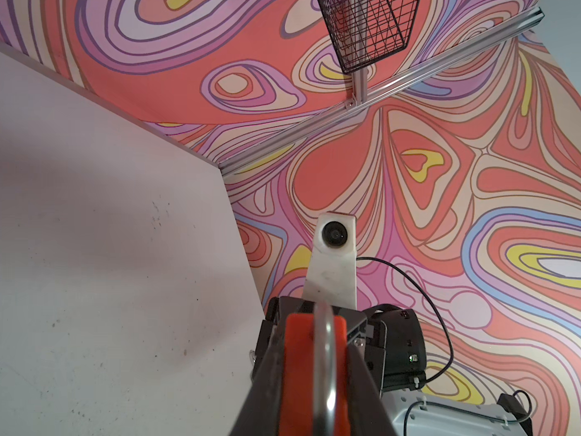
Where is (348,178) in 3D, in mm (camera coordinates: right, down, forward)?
(169, -105, 773)

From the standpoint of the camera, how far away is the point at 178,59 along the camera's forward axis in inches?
19.11

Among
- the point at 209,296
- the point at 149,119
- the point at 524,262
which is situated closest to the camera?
the point at 209,296

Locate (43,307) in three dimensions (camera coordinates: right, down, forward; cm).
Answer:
(-23.7, 8.0, 28.9)

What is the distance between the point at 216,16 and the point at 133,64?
155 millimetres

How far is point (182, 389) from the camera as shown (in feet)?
1.339

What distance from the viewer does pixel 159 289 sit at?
434 mm

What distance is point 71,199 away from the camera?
0.355 metres

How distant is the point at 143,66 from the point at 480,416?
26.61 inches

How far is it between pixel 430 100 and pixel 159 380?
829mm

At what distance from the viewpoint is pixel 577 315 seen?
59.2cm

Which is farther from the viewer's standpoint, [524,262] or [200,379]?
[524,262]

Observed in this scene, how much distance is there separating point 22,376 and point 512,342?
842mm

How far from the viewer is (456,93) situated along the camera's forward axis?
0.718m

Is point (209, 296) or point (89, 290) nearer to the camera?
point (89, 290)

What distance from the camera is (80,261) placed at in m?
0.339

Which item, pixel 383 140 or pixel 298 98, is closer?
pixel 298 98

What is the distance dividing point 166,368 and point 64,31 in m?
0.445

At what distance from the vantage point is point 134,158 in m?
0.490

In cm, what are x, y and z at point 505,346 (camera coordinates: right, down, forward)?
(50.3, 28.0, 62.8)

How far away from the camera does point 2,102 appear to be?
323 mm

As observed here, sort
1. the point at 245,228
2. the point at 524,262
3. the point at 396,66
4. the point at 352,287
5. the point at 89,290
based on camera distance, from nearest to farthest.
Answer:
the point at 352,287 → the point at 89,290 → the point at 524,262 → the point at 396,66 → the point at 245,228

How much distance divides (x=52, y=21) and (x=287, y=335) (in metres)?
0.495
